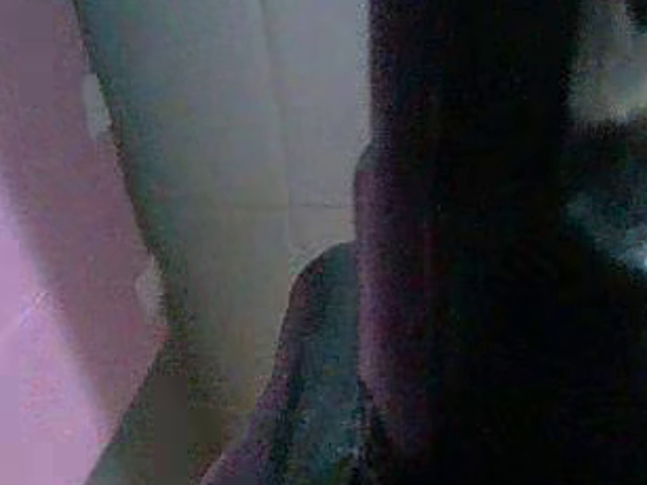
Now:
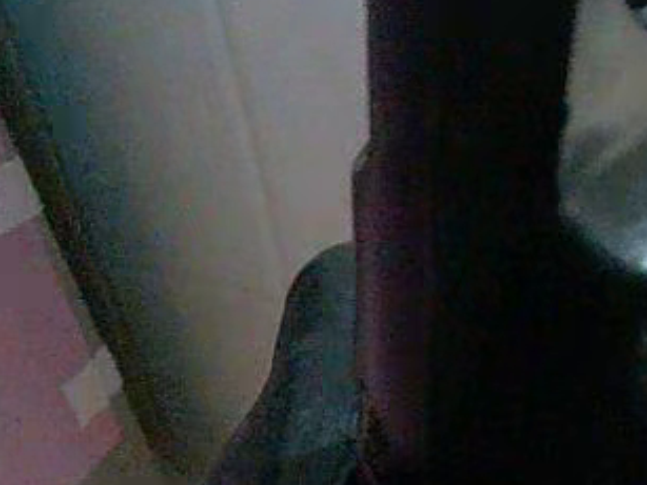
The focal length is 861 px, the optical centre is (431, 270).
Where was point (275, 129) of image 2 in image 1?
[302, 46]
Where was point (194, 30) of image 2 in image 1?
out of view
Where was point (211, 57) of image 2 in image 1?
out of view
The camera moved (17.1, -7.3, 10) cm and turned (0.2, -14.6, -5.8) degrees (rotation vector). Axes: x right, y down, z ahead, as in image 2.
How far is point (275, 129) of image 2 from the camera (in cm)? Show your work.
Same point in image 1: (302, 46)
Lens distortion: small
With the camera's turn undone = (302, 46) rotated by (-0.2, 14.6, 5.8) degrees = (545, 49)
Parallax in x = 545 - 275 = 270 px
Pixels from centre = 545 - 431 = 114 px
Depth = (focal length · move right - pixels from centre · move ahead) / parallax = (861 · 17.1 - 114 · 10) / 270 = (14723.1 - 1140) / 270 = 13583.1 / 270 = 50.3 cm
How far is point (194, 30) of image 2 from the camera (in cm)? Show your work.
Same point in image 1: out of view, so can't triangulate
Depth by eye ≈ 48.5 cm
